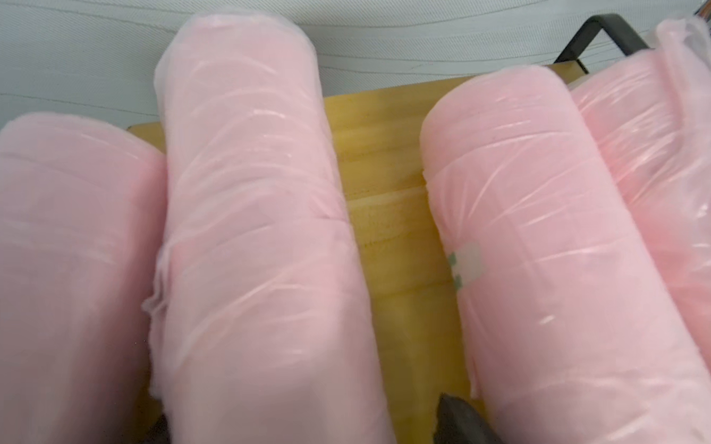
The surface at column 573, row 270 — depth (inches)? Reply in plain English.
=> Its depth is about 3.7 in.
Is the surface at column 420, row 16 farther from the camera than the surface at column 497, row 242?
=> Yes
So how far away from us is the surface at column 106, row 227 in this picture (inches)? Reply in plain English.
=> Estimated at 3.4 in.
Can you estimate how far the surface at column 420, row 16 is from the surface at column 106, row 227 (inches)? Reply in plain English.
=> About 16.1 in.
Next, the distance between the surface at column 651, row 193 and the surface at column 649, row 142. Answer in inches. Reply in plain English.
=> Roughly 0.6 in in a straight line.
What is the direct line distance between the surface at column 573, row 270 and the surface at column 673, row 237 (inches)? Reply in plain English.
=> Best guess: 1.6 in.
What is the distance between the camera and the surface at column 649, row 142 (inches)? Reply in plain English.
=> 4.6 in.
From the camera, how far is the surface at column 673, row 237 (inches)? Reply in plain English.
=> The surface at column 673, row 237 sits about 4.3 in away.
